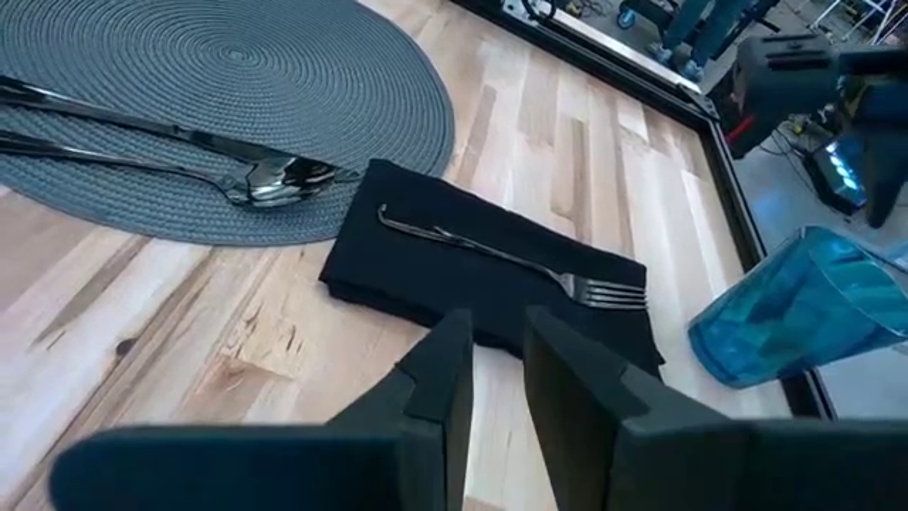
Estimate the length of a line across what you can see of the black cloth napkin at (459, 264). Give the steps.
Physical size: about 23.9 cm
Opposite edges: (343, 223), (652, 333)
Size in the image = sqrt((652 - 343)^2 + (333 - 223)^2) = 328 px
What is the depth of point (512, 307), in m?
0.310
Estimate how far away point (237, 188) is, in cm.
27.5
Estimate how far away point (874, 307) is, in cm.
30.8
